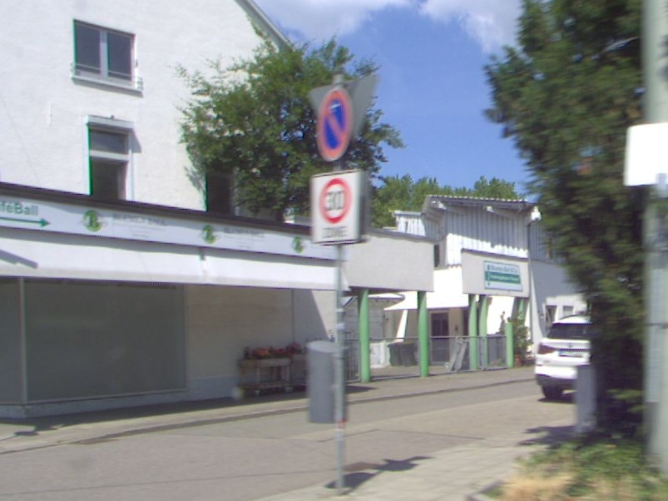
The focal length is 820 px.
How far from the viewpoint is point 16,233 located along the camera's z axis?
13.4m

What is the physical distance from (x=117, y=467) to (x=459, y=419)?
5677 mm

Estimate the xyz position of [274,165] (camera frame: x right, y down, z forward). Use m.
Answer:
(-1.56, -2.24, 23.94)

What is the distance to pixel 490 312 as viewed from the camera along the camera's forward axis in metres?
34.3

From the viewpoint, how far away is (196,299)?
18.5m

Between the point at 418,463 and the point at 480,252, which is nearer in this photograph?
the point at 418,463

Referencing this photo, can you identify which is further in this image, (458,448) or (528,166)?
(458,448)

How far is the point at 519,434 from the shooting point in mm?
10578

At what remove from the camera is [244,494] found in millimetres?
7856

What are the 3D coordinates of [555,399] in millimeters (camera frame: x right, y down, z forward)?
(4443, 2882, 15872)

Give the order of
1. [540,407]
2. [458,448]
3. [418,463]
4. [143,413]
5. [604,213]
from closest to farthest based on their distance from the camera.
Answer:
1. [604,213]
2. [418,463]
3. [458,448]
4. [540,407]
5. [143,413]

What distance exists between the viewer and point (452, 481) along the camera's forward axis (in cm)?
740

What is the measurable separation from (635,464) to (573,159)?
2441 millimetres

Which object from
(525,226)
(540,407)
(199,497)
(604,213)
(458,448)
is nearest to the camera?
(604,213)

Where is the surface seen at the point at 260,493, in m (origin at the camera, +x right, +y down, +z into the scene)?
(-0.69, 2.22, 7.85)

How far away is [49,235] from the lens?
13.8m

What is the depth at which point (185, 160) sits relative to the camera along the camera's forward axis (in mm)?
24523

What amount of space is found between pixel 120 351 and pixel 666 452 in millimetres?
13105

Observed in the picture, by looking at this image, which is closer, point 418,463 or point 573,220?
point 573,220

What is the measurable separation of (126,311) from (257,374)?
3189mm

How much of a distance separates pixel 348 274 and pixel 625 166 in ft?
53.4

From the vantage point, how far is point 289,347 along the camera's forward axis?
19950 millimetres

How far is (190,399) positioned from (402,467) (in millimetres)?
10308
